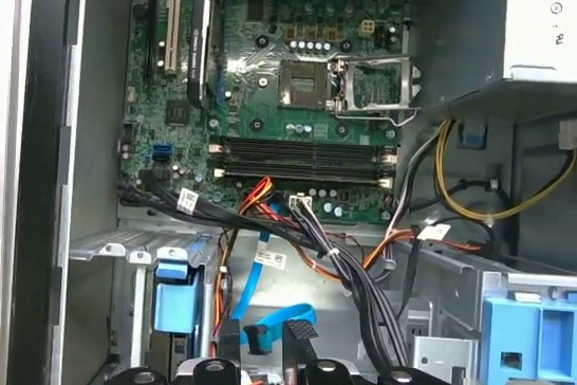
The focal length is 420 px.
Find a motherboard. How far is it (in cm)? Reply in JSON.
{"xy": [267, 65], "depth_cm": 37.4}
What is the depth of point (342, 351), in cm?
38.5
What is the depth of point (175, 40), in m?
0.363
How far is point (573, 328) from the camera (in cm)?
21.2
